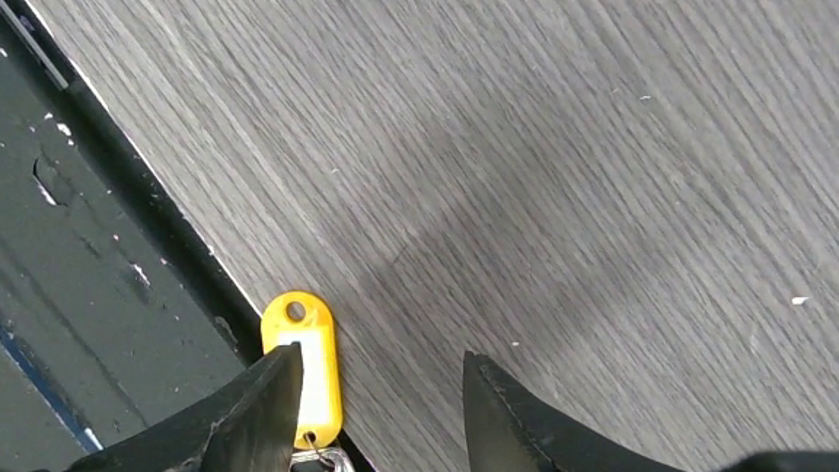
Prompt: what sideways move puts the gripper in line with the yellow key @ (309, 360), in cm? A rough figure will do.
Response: left 2 cm

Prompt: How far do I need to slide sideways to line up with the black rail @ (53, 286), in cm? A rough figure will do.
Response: left 10 cm

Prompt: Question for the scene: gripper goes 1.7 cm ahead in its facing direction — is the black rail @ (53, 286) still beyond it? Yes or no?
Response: yes

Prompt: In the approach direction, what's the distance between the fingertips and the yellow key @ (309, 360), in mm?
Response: around 12 mm

